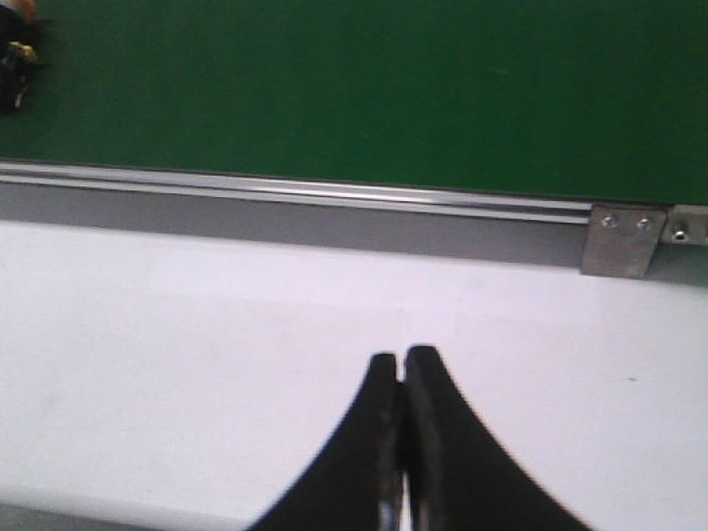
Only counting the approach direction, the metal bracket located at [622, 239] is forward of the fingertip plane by 21 centimeters.
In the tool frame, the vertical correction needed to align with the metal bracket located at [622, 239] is 5 centimeters down.
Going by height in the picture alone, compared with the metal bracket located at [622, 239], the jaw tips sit lower.
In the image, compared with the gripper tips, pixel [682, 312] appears higher.
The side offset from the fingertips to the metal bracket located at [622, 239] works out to 11 centimeters right.
